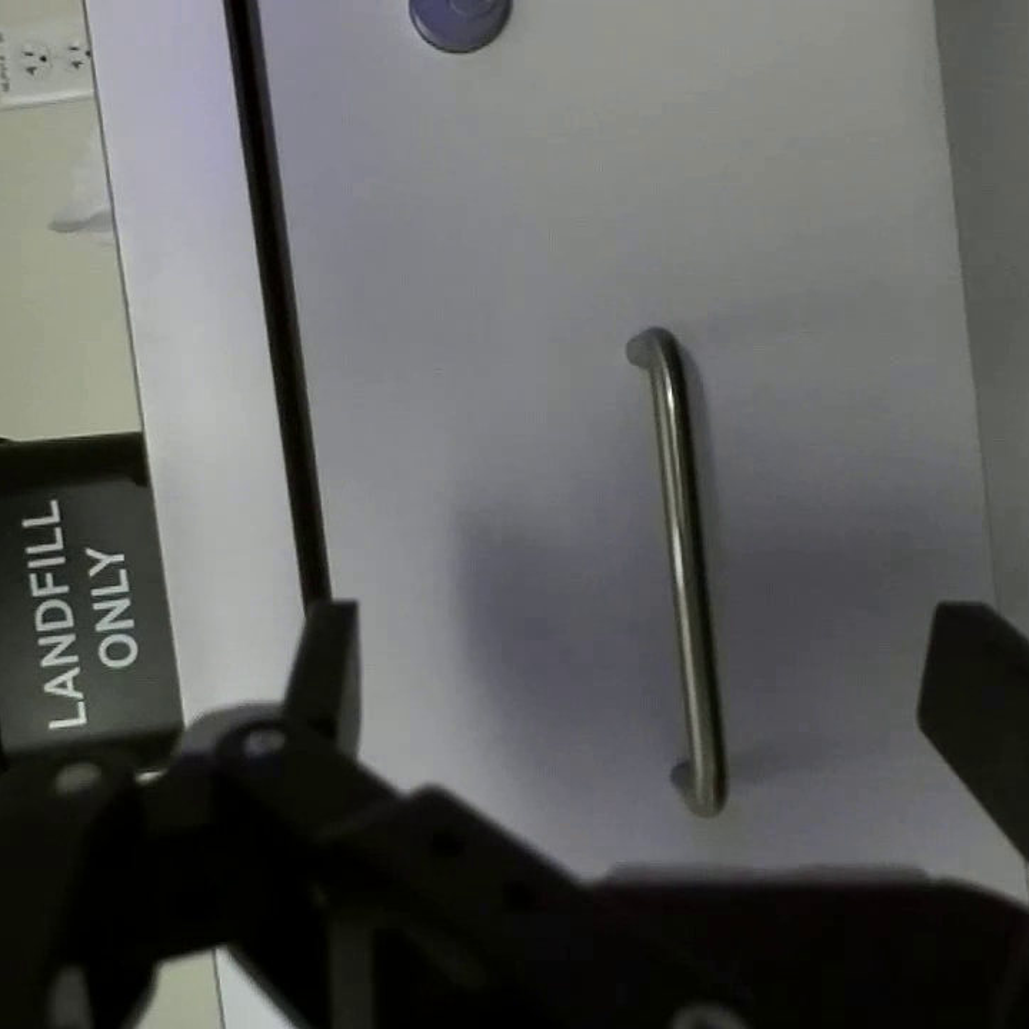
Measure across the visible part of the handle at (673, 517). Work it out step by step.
True span ~ 11.2 cm
Endpoints: (654, 327), (704, 816)
Apparent span = sqrt((704 - 654)**2 + (816 - 327)**2) = 492 px
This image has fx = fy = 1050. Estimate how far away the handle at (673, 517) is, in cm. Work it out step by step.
Distance from the camera = focal length * true span / apparent span = 1050 * 11.2 / 492 = 23.9 cm
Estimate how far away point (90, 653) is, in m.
0.51
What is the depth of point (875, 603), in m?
0.25
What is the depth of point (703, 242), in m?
0.25
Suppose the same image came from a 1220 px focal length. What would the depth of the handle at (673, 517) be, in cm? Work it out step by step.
Distance from the camera = focal length * true span / apparent span = 1220 * 11.2 / 492 = 27.8 cm
